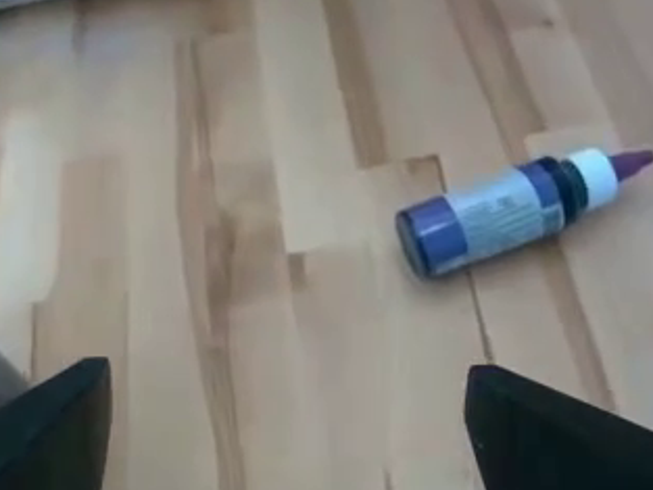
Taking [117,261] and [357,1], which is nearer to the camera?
[117,261]

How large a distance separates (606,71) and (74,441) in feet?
1.232

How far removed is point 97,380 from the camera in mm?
95

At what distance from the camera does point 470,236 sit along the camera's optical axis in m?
0.318

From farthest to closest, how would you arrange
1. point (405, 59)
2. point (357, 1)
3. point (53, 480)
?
1. point (357, 1)
2. point (405, 59)
3. point (53, 480)

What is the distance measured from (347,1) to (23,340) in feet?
0.950

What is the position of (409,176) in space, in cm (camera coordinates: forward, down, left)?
(37.3, -3.6, -4.3)

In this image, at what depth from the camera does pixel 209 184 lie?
1.270 ft

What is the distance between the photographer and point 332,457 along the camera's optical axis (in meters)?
0.304

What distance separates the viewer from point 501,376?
10.4 cm

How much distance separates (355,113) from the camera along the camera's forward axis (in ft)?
1.307

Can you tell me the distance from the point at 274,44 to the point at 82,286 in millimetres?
195

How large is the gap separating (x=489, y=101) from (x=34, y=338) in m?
0.282

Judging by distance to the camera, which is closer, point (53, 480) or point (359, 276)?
point (53, 480)

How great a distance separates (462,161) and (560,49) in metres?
0.092

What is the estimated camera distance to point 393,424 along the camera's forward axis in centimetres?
30.9

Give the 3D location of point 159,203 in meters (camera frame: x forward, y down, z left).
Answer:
(0.385, -0.024, 0.097)

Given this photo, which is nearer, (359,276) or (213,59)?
(359,276)

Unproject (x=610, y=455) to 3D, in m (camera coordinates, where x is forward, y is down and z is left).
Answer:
(0.077, 0.023, -0.030)

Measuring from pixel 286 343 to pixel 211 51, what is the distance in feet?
0.695

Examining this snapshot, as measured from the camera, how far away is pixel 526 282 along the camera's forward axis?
1.100ft

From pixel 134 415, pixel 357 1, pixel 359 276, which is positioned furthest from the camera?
pixel 357 1

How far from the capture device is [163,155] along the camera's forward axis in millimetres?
402
